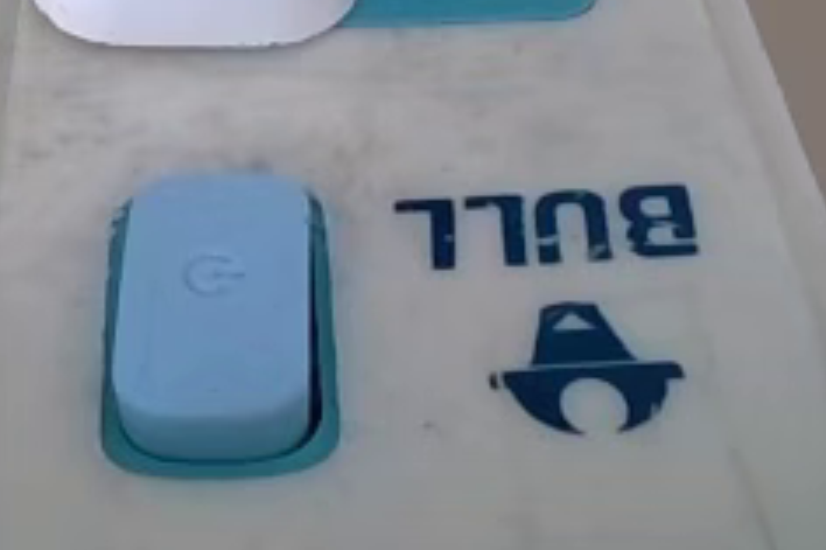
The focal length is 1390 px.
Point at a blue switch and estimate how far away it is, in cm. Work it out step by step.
Location: (215, 253)
Edges: (117, 320), (313, 320)
Size in the image = 313 − 117 = 196 px
Actual size ≈ 1.1 cm
Depth = focal length × actual size ÷ size in the image = 1390 × 1.1 ÷ 196 = 7.8 cm
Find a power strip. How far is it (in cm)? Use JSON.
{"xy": [603, 544], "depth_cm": 7.0}
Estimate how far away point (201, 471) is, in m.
0.073
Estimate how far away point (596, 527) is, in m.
0.070
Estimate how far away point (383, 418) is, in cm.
7.5
